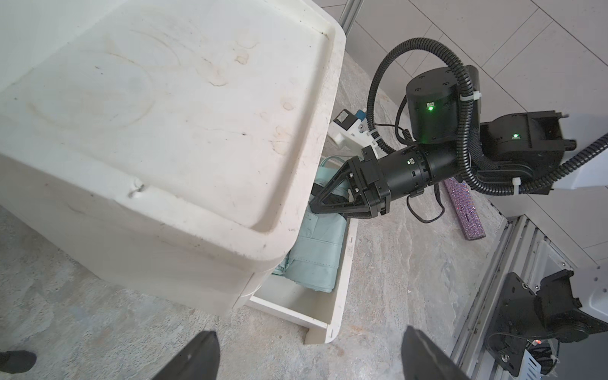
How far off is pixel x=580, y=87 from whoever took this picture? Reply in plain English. Around 0.51 meters.
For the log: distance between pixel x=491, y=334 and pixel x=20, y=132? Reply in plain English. It comes to 0.64 meters.
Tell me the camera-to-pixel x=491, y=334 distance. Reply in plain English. It's roughly 0.45 meters from the lens.
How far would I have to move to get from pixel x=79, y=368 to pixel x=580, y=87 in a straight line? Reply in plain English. ~0.93 meters
